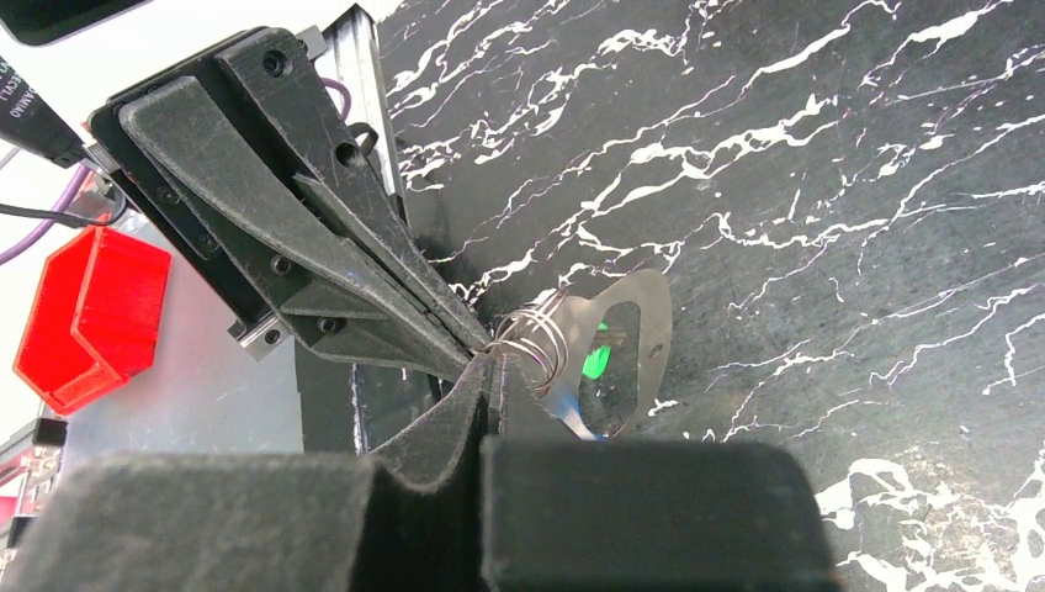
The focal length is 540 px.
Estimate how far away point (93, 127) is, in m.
0.141
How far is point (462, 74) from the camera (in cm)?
46.6
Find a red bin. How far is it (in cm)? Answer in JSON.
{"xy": [93, 327], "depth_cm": 51.2}
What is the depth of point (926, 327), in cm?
23.3
